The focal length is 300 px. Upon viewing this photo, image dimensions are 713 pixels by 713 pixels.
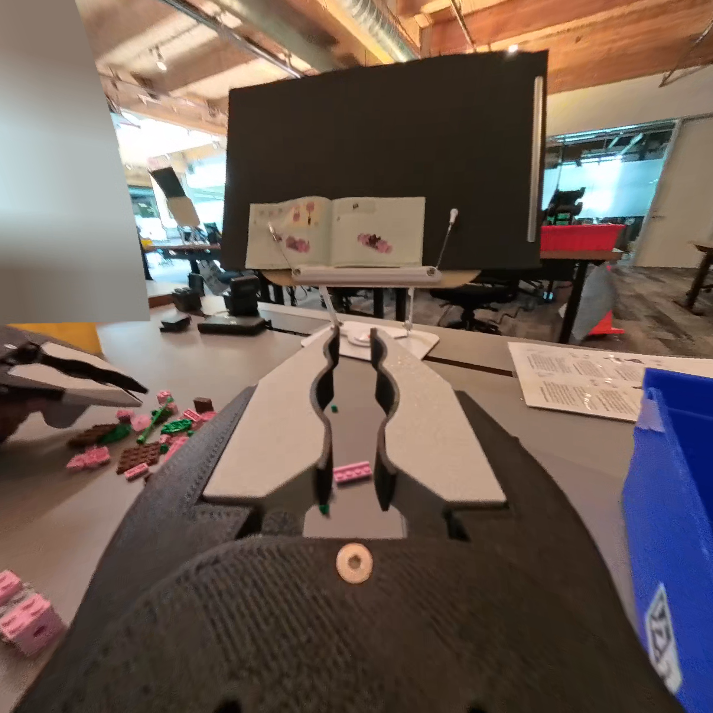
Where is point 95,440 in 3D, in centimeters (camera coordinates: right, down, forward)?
(-26.7, 8.6, 30.5)

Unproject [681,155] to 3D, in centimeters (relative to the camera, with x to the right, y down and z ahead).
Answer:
(511.4, -316.1, 471.1)

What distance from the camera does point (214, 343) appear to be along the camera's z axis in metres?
0.575

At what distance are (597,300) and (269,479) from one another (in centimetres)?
218.4

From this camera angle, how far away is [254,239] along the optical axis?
1.520 ft

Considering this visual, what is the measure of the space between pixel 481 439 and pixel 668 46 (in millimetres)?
7213

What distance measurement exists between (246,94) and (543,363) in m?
0.619

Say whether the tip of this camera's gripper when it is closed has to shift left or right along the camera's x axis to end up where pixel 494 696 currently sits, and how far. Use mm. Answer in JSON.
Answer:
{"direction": "right", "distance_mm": 17}

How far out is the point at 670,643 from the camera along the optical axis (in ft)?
0.394

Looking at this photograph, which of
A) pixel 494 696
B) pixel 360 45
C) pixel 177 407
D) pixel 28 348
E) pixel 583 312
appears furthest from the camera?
pixel 360 45

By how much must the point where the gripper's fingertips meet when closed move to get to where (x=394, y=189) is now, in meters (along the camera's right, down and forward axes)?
(0.053, -0.222, 0.270)

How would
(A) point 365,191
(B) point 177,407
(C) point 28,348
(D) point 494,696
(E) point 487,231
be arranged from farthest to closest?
(A) point 365,191 → (E) point 487,231 → (B) point 177,407 → (C) point 28,348 → (D) point 494,696

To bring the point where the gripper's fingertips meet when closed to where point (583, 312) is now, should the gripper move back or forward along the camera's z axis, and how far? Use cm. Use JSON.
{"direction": "forward", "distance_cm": 161.7}

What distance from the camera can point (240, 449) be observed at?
74 mm

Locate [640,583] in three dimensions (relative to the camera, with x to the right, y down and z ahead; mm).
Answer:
(157, 126, 166)

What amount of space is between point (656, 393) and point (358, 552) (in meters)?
0.222

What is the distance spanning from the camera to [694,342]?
2331 millimetres

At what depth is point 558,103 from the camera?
4.873 meters

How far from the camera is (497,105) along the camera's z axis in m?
0.401

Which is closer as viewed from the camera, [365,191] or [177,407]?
[177,407]

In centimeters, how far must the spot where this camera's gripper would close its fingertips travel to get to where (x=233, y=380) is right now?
33.6

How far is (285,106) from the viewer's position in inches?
17.94

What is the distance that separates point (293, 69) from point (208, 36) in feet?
3.955

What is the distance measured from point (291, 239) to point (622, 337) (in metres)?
3.036

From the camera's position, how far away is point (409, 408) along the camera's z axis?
8.7cm

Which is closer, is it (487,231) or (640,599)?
(640,599)

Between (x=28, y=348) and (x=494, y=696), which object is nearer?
(x=494, y=696)
